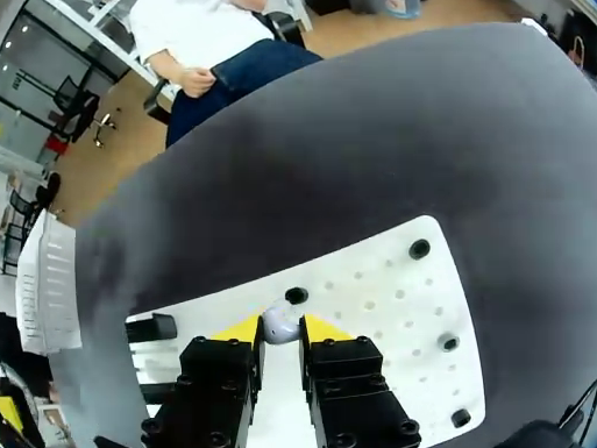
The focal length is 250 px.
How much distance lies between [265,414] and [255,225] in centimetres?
14.6

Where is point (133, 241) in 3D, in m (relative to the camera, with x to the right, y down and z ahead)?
(-0.188, 0.019, 0.236)

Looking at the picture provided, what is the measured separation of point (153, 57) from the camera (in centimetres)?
63.6

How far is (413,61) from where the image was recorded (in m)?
0.180

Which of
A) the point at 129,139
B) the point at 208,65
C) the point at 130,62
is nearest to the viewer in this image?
the point at 208,65

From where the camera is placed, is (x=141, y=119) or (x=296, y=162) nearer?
(x=296, y=162)

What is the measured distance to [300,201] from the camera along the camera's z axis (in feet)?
0.588

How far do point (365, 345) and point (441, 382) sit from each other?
89 mm

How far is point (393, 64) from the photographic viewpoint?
186mm

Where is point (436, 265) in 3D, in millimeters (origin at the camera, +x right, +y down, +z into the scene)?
(85, 25, 133)

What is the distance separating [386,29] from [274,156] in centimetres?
162.0

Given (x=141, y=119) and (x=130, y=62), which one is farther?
(x=141, y=119)

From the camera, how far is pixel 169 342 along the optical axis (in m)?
0.179

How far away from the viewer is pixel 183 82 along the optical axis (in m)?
0.600

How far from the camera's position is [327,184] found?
0.577ft

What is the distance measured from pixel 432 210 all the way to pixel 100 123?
3.161 meters

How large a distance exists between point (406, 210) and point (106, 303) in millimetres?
345

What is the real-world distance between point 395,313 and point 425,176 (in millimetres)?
94

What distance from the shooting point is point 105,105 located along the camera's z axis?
2.345 metres

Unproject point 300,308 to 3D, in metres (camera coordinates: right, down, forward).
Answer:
(0.002, 0.055, 0.153)

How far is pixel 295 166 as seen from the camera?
0.189m

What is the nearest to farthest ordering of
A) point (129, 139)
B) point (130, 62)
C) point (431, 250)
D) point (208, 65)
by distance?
point (431, 250), point (208, 65), point (130, 62), point (129, 139)

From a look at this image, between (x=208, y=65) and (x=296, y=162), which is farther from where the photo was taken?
(x=208, y=65)
